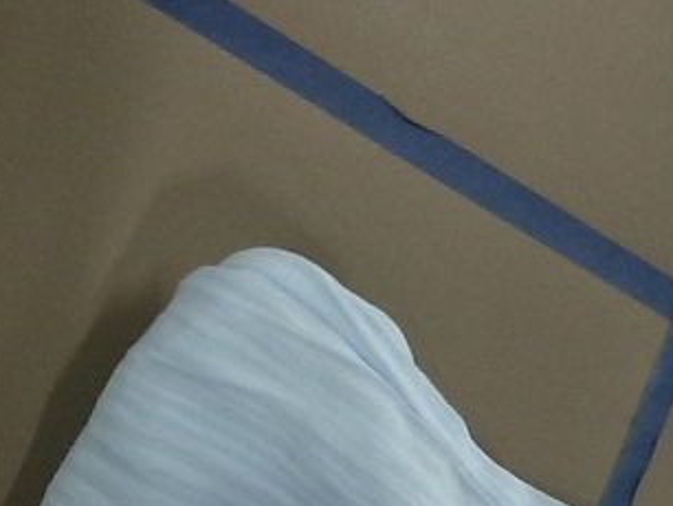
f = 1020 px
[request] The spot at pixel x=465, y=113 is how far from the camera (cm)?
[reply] I'd estimate 23.9 cm.
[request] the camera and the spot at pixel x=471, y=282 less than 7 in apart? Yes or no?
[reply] no
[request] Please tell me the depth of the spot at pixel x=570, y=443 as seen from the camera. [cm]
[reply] Maybe 25.7 cm.
